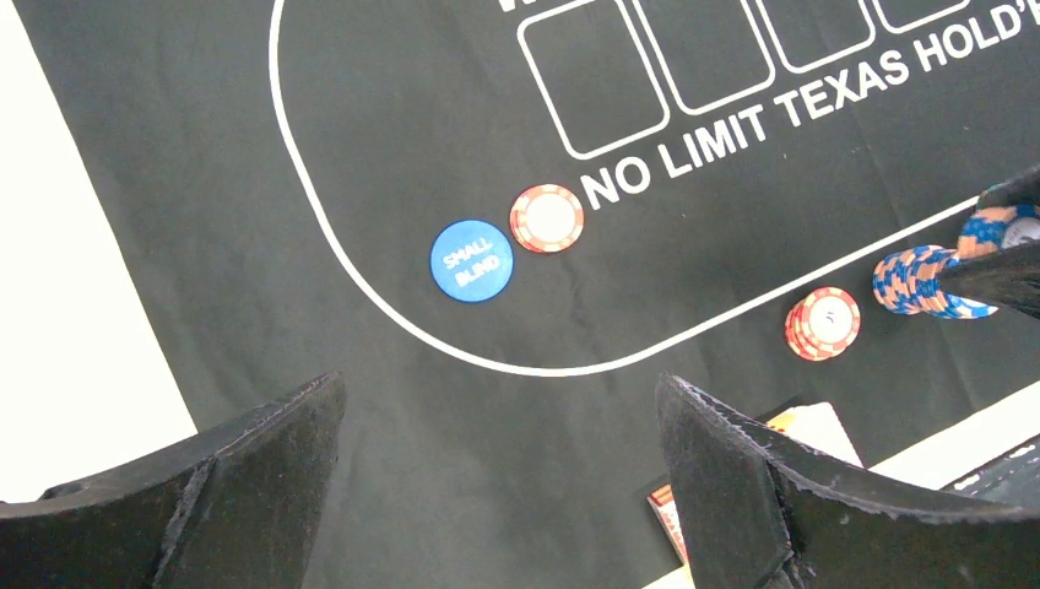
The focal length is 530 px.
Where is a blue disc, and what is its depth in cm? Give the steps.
Location: (471, 254)
Edge pixels: (431, 261), (513, 261)
Apparent span = 513 - 431 = 82 px
Actual span ≈ 4.8 cm
Depth = focal length · actual span / apparent span = 530 · 4.8 / 82 = 31.0 cm
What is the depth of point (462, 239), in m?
0.31
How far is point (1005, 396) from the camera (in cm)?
35.2
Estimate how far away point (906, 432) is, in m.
0.34
